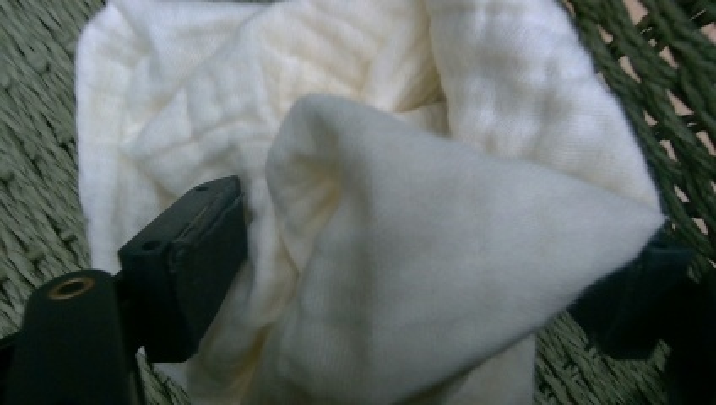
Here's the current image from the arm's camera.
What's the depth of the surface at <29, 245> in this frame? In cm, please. approx. 11.2 cm
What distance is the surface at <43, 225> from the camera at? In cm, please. approx. 11.1 cm
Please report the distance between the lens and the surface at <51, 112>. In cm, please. approx. 11.3 cm
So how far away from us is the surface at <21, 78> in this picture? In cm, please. approx. 11.2 cm
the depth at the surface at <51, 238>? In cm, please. approx. 11.1 cm
